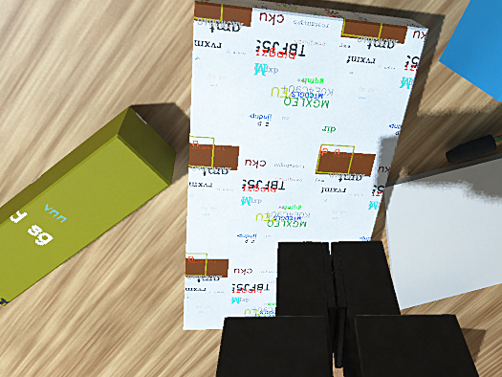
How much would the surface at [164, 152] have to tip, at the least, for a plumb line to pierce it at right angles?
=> 90 deg.
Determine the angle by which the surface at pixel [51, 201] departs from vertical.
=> 90 deg.
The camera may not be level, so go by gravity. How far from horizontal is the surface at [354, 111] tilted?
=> 0 deg.
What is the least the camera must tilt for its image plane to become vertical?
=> 58 deg.
